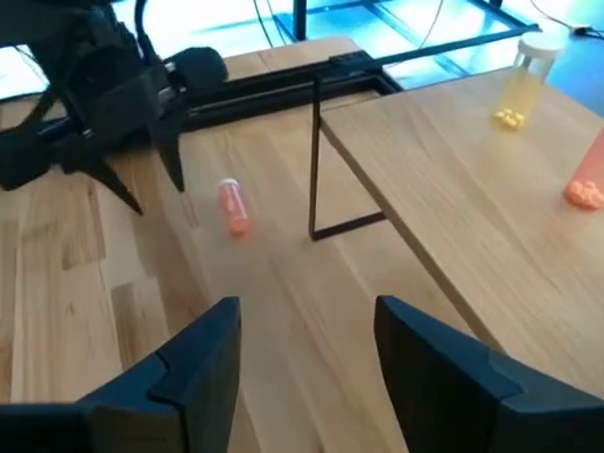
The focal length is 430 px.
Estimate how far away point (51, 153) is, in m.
0.298
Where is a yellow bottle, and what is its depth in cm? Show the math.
Location: (540, 47)
Opposite edges: (511, 74), (541, 88)
Size in pixels = sqrt((541 - 511)^2 + (88 - 74)^2) = 33 px
True size ≈ 2.3 cm
Depth = focal length * true size / size in pixels = 430 * 2.3 / 33 = 30.0 cm
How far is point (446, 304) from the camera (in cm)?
38.9
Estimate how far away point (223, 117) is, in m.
0.579
